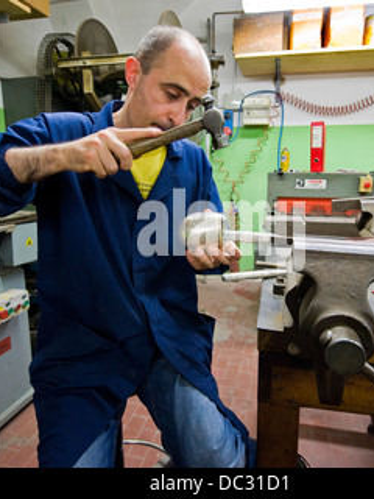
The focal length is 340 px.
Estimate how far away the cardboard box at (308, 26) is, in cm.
294.1
